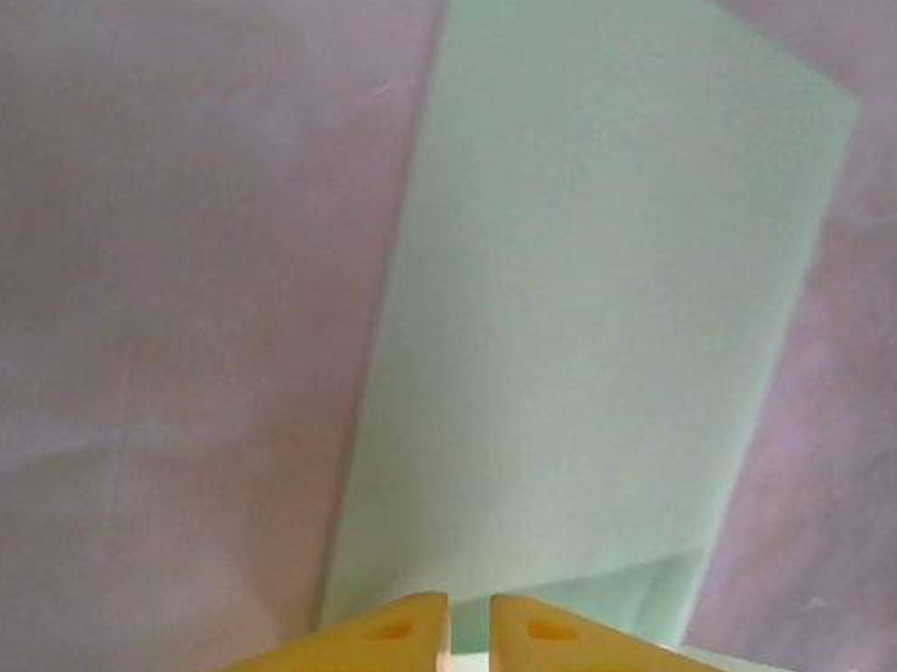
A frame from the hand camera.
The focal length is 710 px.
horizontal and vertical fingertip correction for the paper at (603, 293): Right: 0.8 inches, up: 1.4 inches
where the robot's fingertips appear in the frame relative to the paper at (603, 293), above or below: Below
